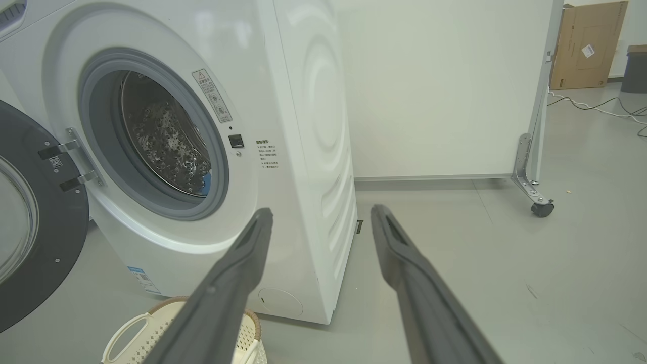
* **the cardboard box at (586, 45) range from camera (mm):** 1948
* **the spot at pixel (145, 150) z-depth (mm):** 586
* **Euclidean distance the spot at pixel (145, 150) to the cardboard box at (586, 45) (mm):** 3143
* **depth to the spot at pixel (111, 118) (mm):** 495
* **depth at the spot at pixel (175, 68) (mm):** 362
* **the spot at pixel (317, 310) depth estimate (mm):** 538
